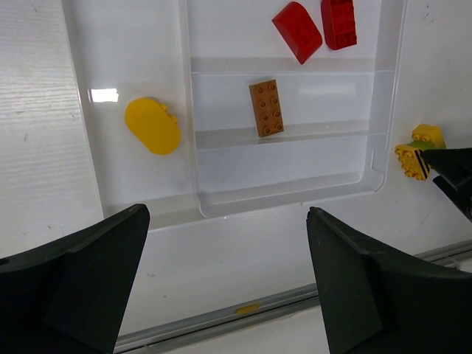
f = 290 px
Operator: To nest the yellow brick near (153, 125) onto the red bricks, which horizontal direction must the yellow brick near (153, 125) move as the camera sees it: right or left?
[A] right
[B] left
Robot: [A]
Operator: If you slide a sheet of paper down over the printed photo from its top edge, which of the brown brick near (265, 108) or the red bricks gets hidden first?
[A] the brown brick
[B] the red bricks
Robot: [B]
